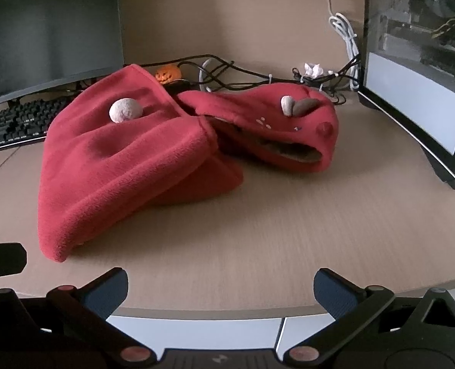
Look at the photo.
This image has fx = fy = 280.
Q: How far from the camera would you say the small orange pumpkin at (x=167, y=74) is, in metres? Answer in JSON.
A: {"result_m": 0.566}
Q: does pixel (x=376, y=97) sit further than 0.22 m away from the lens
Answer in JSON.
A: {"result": true}
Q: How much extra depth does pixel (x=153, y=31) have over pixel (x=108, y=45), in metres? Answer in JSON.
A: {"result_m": 0.089}
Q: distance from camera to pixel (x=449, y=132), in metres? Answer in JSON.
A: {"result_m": 0.292}
